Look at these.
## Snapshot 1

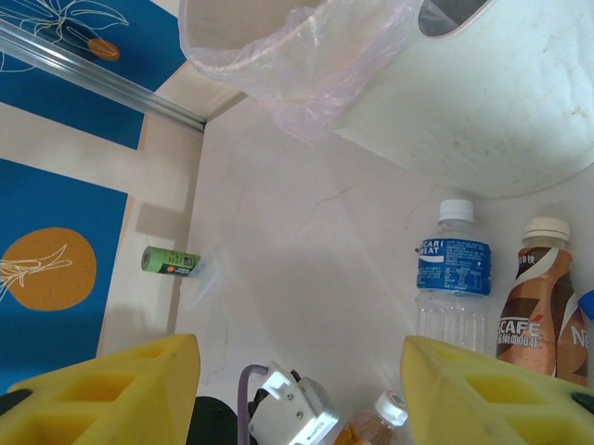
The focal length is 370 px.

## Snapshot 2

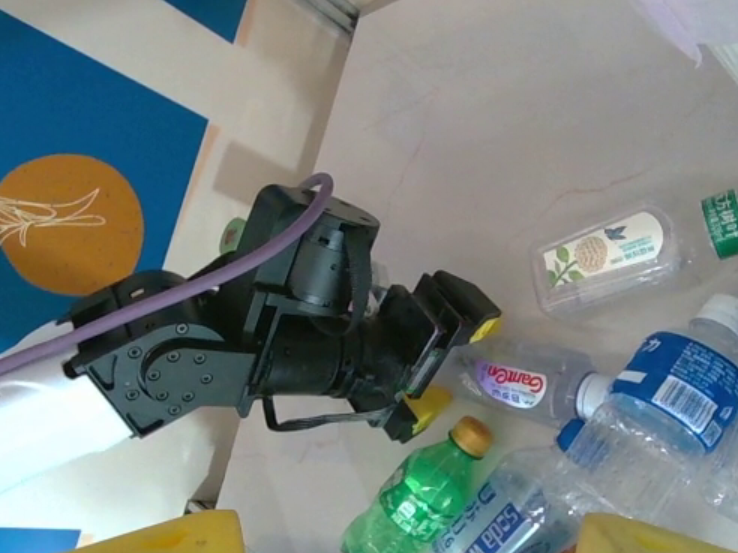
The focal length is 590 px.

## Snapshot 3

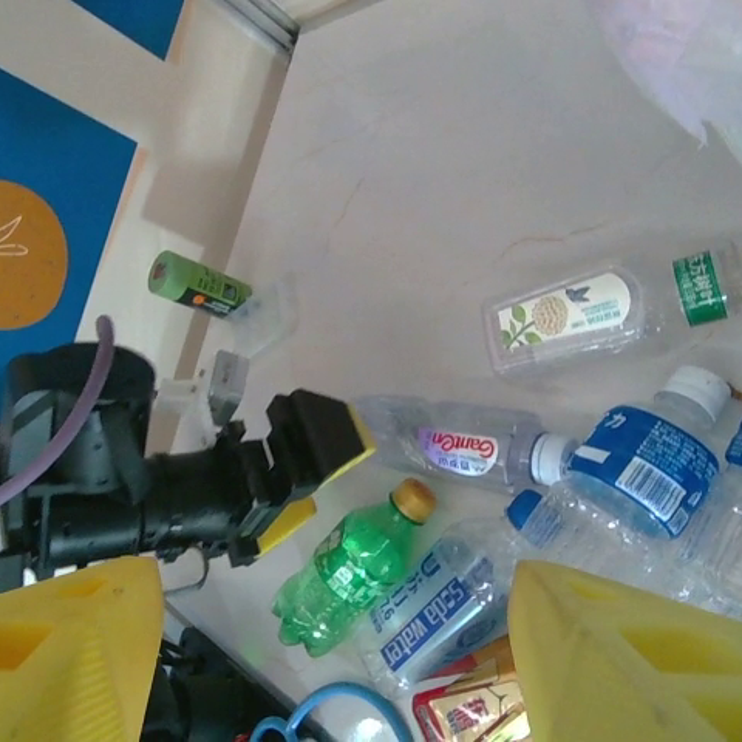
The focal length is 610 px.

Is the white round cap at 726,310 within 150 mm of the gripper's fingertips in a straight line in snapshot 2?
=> no
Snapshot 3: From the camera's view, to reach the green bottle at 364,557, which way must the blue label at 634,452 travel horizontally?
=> left
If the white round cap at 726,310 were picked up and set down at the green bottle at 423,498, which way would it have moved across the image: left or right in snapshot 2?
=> left
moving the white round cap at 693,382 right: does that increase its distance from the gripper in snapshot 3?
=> yes
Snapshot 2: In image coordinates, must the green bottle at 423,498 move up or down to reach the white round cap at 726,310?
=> up
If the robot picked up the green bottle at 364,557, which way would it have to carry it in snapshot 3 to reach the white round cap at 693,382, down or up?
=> up
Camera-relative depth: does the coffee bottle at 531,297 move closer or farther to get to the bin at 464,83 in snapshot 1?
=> closer
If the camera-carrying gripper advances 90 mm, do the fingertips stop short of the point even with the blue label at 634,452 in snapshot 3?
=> yes
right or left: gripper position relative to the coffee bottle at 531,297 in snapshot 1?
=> left
